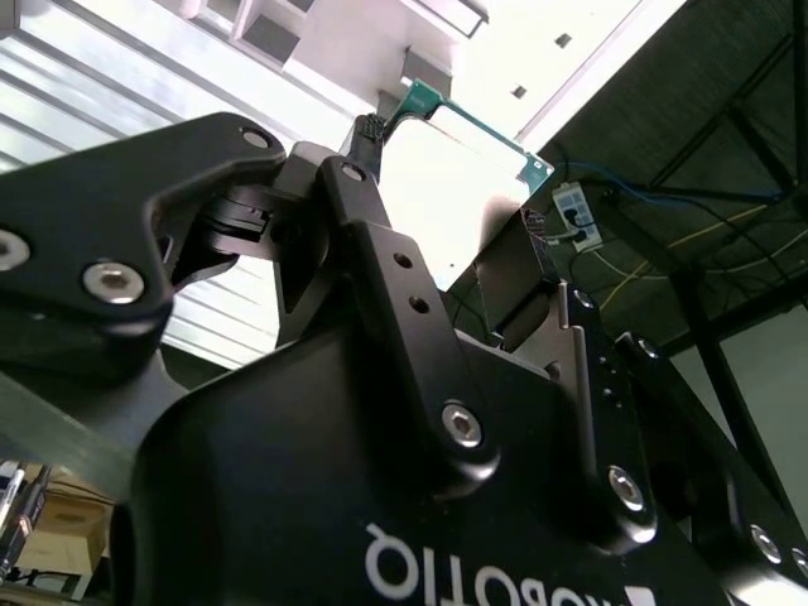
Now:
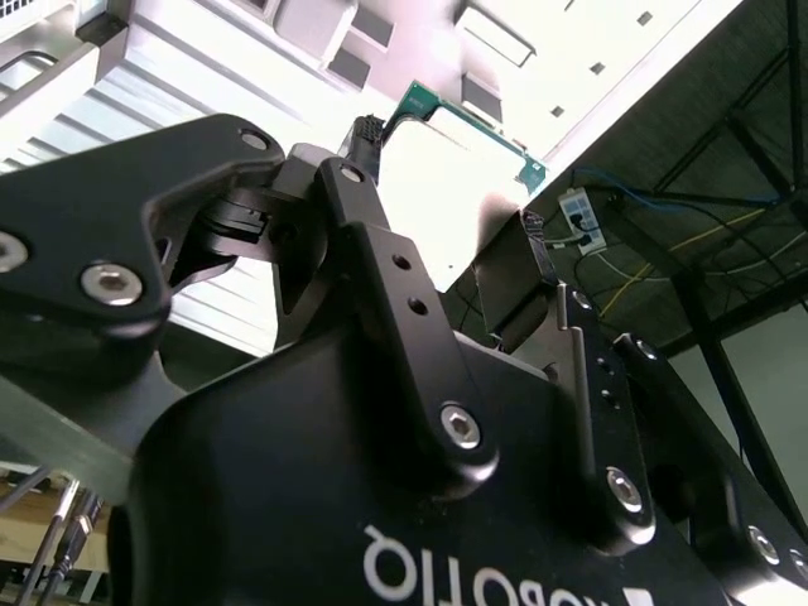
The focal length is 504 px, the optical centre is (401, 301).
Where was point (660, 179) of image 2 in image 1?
[658, 173]
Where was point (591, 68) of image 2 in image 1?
[556, 41]
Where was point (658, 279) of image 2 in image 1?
[656, 277]
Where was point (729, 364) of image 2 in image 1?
[727, 366]
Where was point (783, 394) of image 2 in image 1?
[783, 398]
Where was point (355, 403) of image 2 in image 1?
on the gripper
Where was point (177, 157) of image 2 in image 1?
on the gripper
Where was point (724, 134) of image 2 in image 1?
[724, 125]
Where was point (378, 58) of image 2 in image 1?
[308, 31]
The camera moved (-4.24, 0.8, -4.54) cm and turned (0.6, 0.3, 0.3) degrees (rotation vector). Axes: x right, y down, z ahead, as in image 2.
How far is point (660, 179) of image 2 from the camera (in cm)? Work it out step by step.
Same point in image 1: (658, 173)
Lens distortion: small
Corrected for the turn = (658, 173) rotated by (-0.6, -0.3, -0.3) degrees = (653, 178)
Shift in x = 653 - 660 = -7 px, too small to triangulate
Depth by eye ≈ 130.4 cm
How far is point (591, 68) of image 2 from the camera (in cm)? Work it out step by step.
Same point in image 1: (556, 41)
Lens distortion: small
Corrected for the turn = (556, 41) rotated by (-0.6, -0.3, -0.3) degrees = (551, 47)
Shift in x = 551 - 591 = -40 px
Pixels from centre = 551 - 401 = 150 px
Depth = (focal length × move right - pixels from centre × move ahead) / shift = (504 × (-4.24) - 150 × (-4.54)) / (-40) = (-2136.96 - (-681)) / (-40) = -1455.96 / (-40) = 36.4 cm
